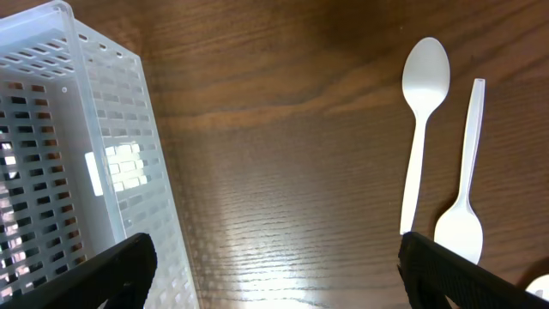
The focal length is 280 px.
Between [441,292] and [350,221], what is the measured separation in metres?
0.18

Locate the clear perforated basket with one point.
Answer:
(78, 172)

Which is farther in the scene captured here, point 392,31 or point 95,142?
point 392,31

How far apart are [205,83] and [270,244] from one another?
0.16 meters

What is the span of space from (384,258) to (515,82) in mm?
181

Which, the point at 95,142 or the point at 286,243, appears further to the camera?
the point at 286,243

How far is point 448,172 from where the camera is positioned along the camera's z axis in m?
0.24

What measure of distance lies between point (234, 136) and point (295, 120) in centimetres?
5.9

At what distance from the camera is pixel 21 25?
186mm

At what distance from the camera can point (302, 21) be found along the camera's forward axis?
0.24 m

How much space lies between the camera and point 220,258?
0.27 meters

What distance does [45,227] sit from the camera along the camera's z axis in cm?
25.1

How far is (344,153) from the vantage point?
0.812 feet

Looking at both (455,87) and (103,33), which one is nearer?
(455,87)

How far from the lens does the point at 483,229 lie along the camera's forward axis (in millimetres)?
235

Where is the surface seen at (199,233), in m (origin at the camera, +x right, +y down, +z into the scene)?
(-0.072, 0.079, 0.275)

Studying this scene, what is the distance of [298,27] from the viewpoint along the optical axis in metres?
0.24

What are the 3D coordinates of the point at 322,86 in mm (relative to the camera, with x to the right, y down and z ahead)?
(45, -59, 245)
